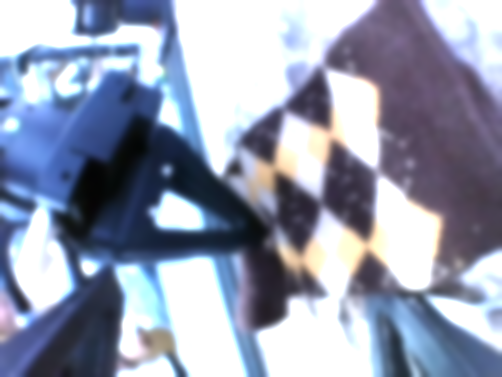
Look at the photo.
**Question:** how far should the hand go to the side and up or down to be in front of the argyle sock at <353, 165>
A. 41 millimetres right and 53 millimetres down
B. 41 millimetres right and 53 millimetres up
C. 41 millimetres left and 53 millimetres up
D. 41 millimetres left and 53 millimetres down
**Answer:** B. 41 millimetres right and 53 millimetres up

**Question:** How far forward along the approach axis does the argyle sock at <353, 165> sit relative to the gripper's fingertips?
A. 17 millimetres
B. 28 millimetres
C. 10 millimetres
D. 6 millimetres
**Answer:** B. 28 millimetres

